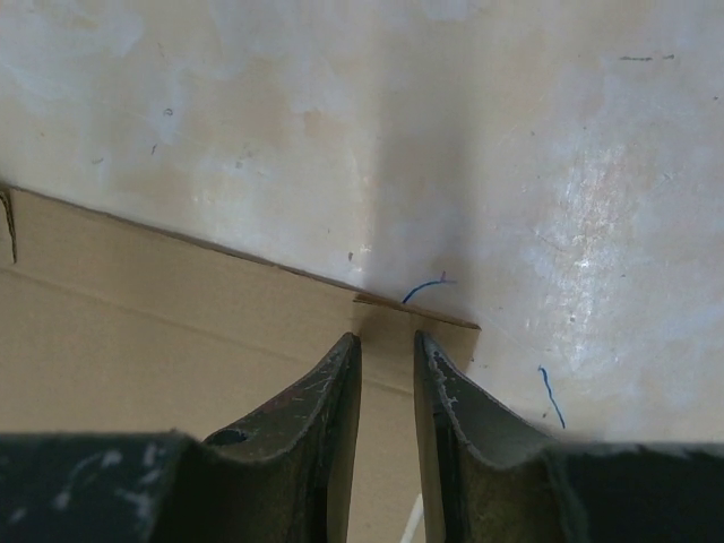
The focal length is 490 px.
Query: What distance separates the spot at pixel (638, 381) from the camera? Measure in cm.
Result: 14 cm
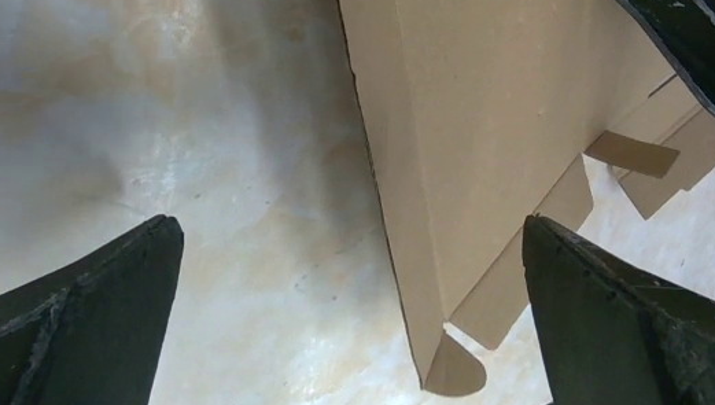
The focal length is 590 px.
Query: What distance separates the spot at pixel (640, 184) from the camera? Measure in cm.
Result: 34 cm
